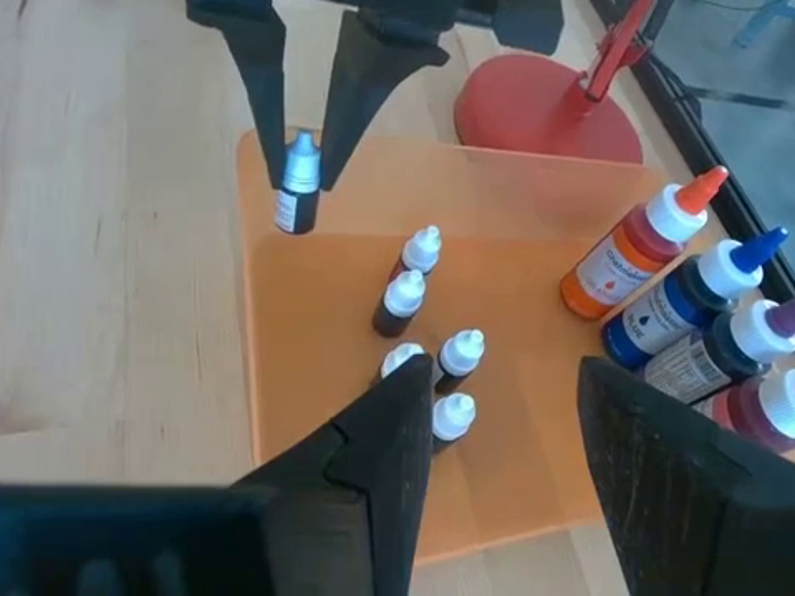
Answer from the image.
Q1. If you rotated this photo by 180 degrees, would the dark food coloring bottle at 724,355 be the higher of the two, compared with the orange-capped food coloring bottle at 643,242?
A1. Yes

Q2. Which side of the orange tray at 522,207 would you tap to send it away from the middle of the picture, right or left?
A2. Left

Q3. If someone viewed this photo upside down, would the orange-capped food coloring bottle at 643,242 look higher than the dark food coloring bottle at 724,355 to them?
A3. No

